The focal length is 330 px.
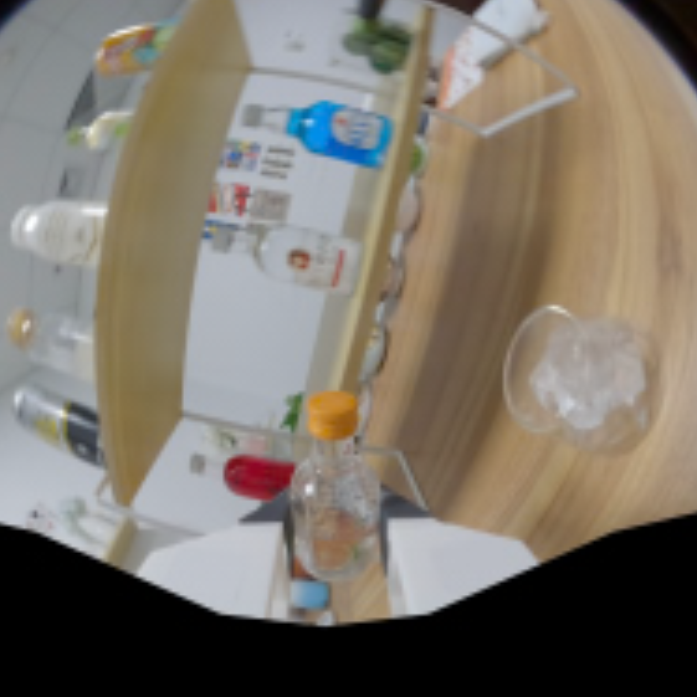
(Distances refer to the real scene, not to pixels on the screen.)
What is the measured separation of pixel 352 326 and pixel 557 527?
0.20 m

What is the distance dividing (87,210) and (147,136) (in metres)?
0.07

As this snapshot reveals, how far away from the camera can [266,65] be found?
4.910ft

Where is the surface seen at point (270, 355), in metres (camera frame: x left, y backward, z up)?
(0.514, -2.106, -0.052)

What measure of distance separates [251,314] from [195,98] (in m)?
1.89

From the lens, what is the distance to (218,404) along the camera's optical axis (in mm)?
1892

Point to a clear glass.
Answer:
[583, 382]

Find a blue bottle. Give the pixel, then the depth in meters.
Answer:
(341, 132), 0.168 meters

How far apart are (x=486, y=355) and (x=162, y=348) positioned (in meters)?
0.33

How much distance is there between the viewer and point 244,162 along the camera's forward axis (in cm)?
170.6

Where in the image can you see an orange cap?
(333, 411)

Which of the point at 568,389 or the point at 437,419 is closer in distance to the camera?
the point at 568,389

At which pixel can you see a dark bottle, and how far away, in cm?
(57, 423), 20.0 cm

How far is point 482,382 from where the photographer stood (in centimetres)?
30.9

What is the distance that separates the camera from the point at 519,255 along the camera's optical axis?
0.906 feet

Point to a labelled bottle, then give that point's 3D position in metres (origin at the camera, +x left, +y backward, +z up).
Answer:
(303, 255), at (0.027, -0.191, 0.057)

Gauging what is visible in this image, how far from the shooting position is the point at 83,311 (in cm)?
182.2

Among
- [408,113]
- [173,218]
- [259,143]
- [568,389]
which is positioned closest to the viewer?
[568,389]

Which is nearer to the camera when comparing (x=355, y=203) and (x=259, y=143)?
(x=355, y=203)

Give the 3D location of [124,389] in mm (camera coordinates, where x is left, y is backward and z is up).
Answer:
(177, -214, -35)

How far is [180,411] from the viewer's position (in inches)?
15.44

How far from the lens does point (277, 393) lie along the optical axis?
2187mm

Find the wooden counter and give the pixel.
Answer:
(624, 195)
